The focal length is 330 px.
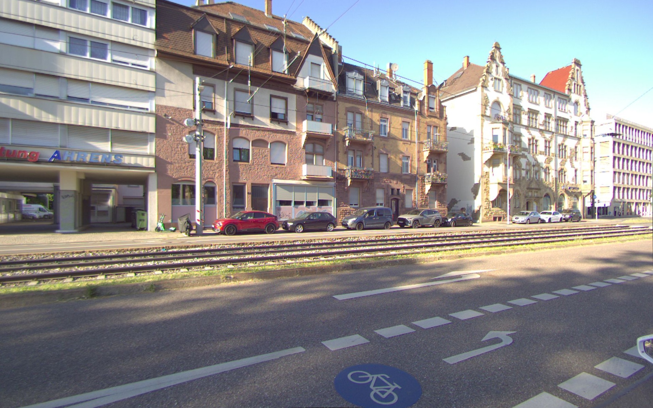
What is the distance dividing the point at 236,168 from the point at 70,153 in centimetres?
1023

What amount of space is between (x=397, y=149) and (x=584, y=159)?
129 feet

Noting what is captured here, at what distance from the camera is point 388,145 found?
33818 mm

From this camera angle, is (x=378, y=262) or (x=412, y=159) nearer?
(x=378, y=262)

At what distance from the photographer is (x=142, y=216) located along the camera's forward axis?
23.2m

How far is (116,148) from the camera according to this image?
864 inches

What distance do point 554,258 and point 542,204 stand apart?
158 feet

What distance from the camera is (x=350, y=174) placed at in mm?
30101

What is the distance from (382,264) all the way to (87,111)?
2206cm

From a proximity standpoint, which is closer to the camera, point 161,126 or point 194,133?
point 194,133

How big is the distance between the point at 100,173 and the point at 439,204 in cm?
3219

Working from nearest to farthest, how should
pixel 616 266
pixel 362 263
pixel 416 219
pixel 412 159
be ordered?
1. pixel 362 263
2. pixel 616 266
3. pixel 416 219
4. pixel 412 159

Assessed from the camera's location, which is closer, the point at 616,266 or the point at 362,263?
the point at 362,263

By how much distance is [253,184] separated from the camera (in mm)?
26918

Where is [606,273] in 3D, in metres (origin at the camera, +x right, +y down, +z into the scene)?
(6.35, 1.47, 7.66)

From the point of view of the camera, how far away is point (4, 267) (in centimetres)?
880

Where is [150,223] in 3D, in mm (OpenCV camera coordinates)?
(-12221, 1127, 22972)

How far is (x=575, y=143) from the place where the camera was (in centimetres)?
5400

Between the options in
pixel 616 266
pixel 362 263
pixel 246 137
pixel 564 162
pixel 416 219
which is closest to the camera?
pixel 362 263

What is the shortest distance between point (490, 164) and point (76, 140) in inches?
1635

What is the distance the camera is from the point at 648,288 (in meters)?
6.35

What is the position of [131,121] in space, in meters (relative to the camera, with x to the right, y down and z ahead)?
(-13.09, -5.43, 22.23)

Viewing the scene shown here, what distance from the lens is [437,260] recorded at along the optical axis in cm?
900
